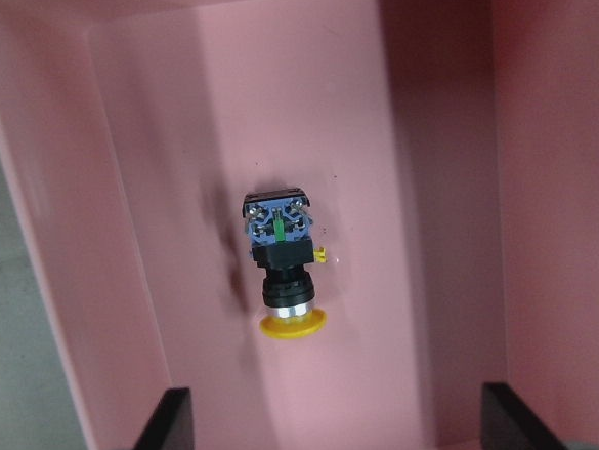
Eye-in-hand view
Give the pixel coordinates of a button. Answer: <283, 266>
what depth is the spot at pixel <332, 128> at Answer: About 27.0 centimetres.
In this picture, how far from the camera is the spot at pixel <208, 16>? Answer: About 24.8 centimetres.
